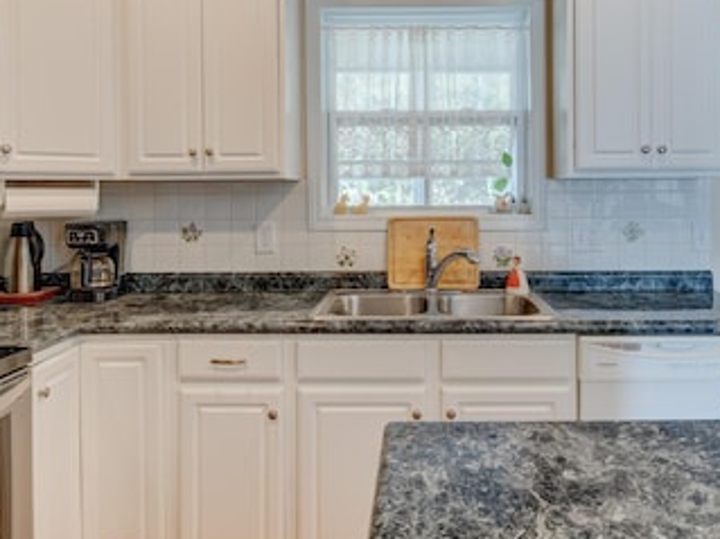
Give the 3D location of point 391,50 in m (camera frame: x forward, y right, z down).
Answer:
(2.74, 0.16, -1.03)

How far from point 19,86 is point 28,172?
0.99 feet

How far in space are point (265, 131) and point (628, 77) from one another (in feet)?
4.72

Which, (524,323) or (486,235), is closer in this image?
(524,323)

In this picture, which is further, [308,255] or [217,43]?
[308,255]

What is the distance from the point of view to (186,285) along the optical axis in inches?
110

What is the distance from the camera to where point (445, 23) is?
8.82ft

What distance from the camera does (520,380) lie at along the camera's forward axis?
2113 mm

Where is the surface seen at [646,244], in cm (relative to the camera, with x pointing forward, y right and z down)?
(260, 129, -12)

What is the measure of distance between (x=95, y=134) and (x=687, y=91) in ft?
7.47

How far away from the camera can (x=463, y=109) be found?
276 centimetres

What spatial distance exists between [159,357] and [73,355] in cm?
26

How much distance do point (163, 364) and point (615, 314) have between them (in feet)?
5.19

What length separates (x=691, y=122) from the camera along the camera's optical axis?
2199 mm

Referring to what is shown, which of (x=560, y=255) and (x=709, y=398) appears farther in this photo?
(x=560, y=255)

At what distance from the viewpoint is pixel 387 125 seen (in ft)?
9.19

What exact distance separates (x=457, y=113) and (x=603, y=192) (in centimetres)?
76

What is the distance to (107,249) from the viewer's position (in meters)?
2.66

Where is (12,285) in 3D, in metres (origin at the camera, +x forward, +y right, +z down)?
(2.60, -1.35, 0.04)

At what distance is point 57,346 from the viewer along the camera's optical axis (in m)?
2.06

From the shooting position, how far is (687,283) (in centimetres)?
258
